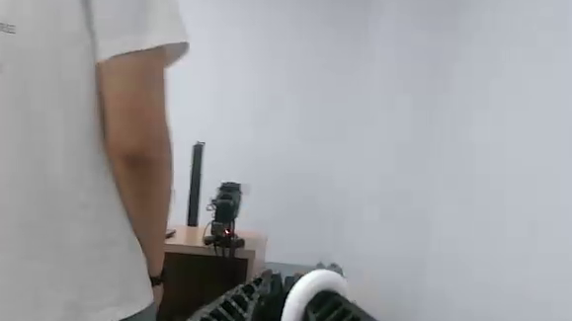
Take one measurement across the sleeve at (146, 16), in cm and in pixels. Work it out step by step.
Actual size ≈ 10.8 cm
Opposite edges: (91, 16), (180, 16)
Size in pixels = 180 − 91 = 89 px
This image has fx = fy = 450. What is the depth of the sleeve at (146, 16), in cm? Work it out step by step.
Depth = focal length × actual size ÷ size in pixels = 450 × 10.8 ÷ 89 = 54.6 cm
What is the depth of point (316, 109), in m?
1.802
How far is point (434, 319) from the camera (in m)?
1.202
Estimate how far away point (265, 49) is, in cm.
178.3
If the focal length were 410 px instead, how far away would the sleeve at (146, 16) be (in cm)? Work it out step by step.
Depth = focal length × actual size ÷ size in pixels = 410 × 10.8 ÷ 89 = 49.8 cm
